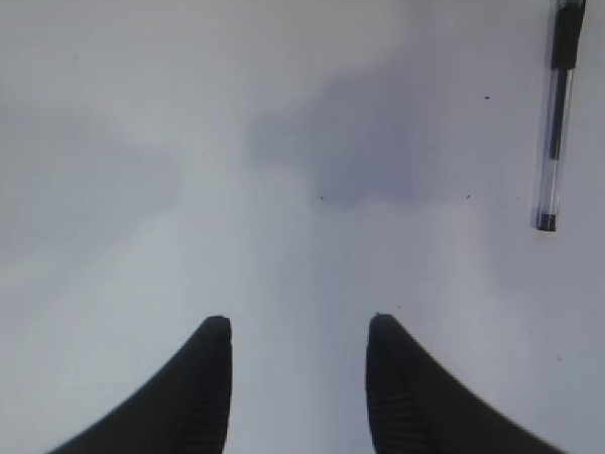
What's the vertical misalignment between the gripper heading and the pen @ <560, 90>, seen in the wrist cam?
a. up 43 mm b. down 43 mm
a. up 43 mm
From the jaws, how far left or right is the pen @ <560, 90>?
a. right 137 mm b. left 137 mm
a. right 137 mm
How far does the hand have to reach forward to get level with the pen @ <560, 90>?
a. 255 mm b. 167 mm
b. 167 mm
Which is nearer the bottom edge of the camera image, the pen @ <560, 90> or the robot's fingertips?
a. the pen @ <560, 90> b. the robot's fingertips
b. the robot's fingertips
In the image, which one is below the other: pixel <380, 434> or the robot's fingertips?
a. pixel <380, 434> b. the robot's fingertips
a. pixel <380, 434>
